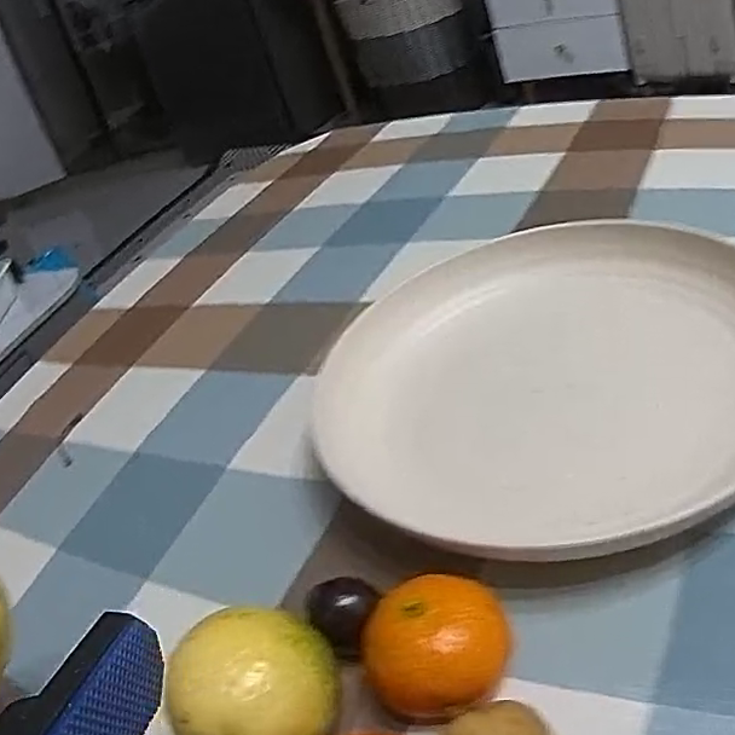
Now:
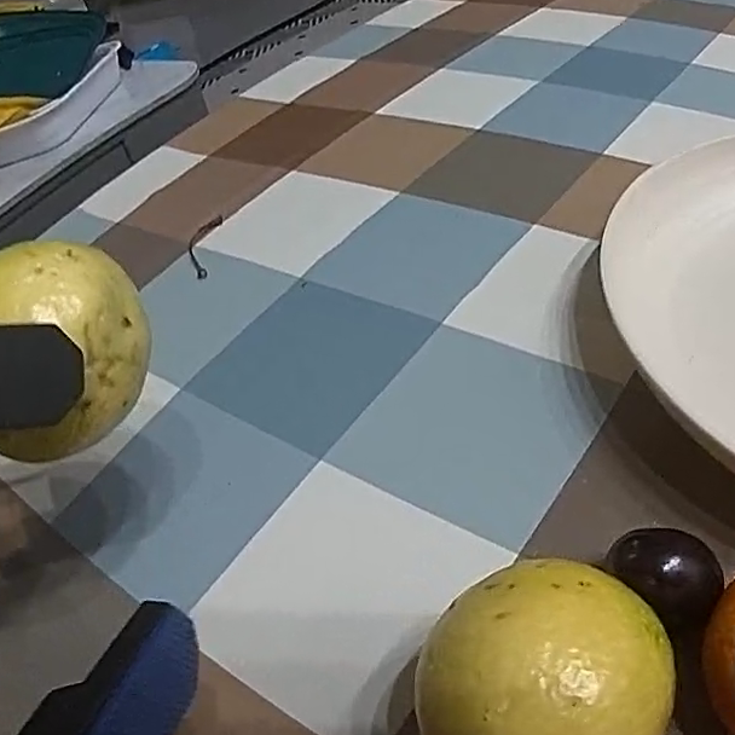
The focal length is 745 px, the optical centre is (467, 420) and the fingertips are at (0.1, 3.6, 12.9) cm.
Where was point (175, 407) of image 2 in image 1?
[53, 564]
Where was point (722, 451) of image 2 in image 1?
[398, 526]
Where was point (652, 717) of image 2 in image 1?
[301, 697]
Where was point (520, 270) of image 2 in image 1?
[285, 413]
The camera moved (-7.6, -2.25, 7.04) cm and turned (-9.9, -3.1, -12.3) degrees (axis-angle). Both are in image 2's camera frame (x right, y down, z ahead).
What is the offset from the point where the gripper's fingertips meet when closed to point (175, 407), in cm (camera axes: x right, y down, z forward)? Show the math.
In image 1: (53, 564)
Lens distortion: too large to triangulate
Depth by eye ≈ 23.5 cm
Right of the camera ≈ -9.7 cm
Down from the camera ≈ -0.4 cm
Offset = (right, down, depth) - fingertips = (-9.7, -0.4, 23.5) - (0.1, 3.6, 12.9) = (-9.8, -4.0, 10.6) cm
Between the fingers? no
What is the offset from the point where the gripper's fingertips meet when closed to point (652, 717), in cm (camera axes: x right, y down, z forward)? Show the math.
In image 1: (301, 697)
Lens distortion: too large to triangulate
Depth by eye ≈ 12.1 cm
Right of the camera ≈ 3.3 cm
Down from the camera ≈ 5.2 cm
Offset = (right, down, depth) - fingertips = (3.3, 5.2, 12.1) - (0.1, 3.6, 12.9) = (3.2, 1.6, -0.8) cm
Between the fingers? maybe
